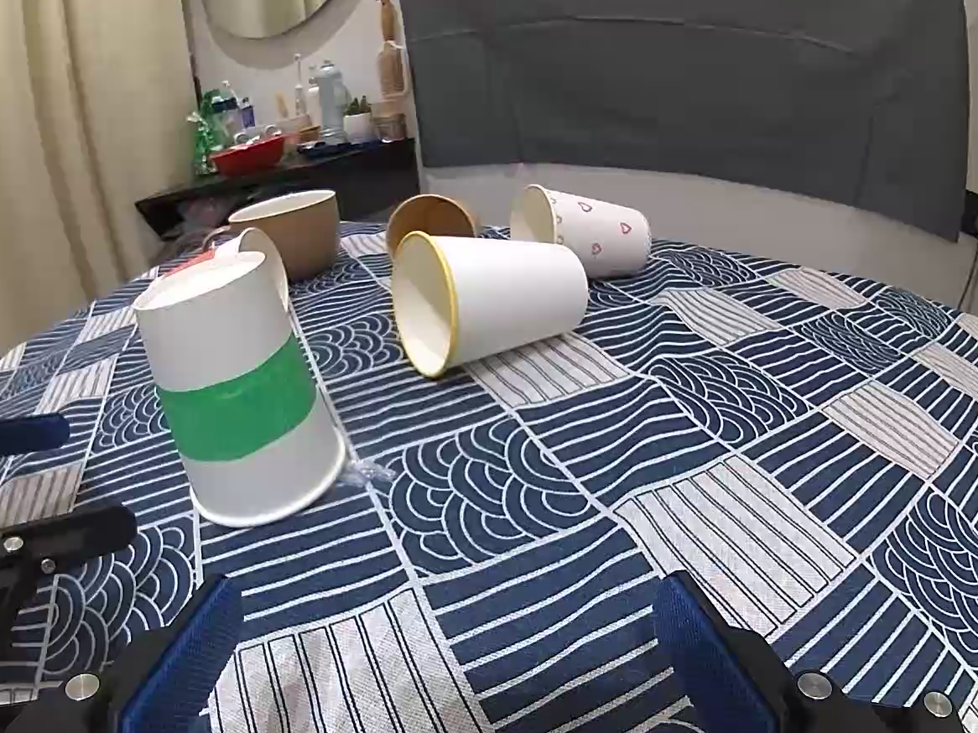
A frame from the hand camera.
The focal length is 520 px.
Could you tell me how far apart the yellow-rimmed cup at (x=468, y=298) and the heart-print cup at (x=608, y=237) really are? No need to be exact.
About 166 millimeters

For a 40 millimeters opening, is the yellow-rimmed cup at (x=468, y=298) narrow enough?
Nope

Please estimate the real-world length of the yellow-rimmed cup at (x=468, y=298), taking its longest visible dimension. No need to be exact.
About 108 millimeters

